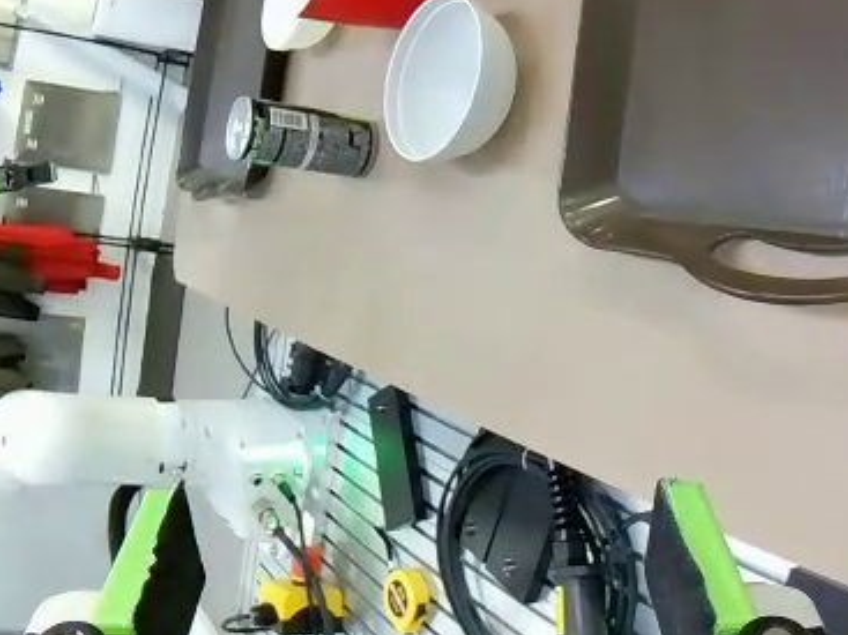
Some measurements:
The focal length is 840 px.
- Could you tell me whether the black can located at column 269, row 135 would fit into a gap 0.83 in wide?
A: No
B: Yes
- A: No
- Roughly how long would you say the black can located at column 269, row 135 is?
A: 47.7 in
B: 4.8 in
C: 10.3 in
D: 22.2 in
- B: 4.8 in
